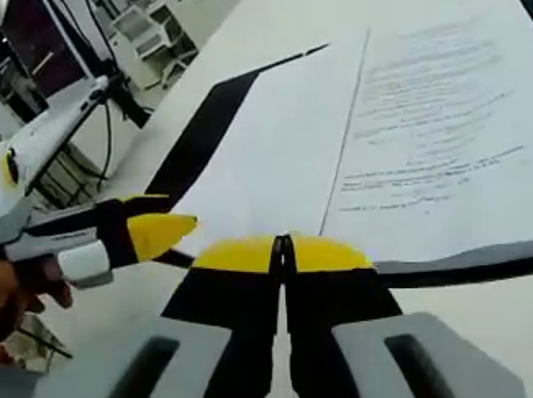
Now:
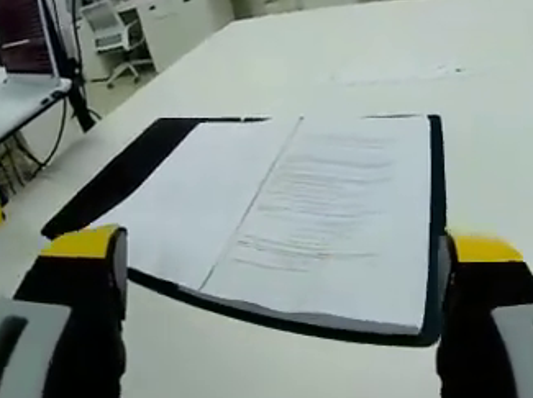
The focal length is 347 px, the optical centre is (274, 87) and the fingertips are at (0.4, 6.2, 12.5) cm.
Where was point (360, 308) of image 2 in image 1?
out of view
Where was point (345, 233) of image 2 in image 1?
[473, 134]
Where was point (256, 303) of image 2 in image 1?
[393, 260]
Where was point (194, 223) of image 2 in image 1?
[284, 179]
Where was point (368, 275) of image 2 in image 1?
[526, 177]
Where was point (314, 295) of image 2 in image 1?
[469, 225]
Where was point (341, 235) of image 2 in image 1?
[469, 137]
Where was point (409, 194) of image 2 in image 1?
[528, 65]
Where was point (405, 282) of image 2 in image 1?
out of view
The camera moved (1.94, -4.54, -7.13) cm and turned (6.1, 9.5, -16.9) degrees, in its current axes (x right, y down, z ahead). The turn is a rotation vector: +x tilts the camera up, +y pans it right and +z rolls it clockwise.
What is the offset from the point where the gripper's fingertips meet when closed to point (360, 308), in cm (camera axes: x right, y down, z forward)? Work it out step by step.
Match in image 1: out of view, so can't triangulate
Estimated depth ≈ 21.5 cm
Right of the camera ≈ 6.4 cm
Down from the camera ≈ 16.5 cm
Offset = (right, down, depth) − fingertips = (6.4, 16.5, 21.5) − (0.4, 6.2, 12.5) = (6.0, 10.3, 9.0) cm
Between the fingers? no
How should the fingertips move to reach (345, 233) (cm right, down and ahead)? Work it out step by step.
Match in image 1: (473, 134)
Lens distortion: too large to triangulate
Estimated depth ≈ 29.1 cm
Right of the camera ≈ 6.4 cm
Down from the camera ≈ 13.3 cm
Offset = (right, down, depth) − fingertips = (6.4, 13.3, 29.1) − (0.4, 6.2, 12.5) = (6.0, 7.1, 16.6) cm
Between the fingers? no
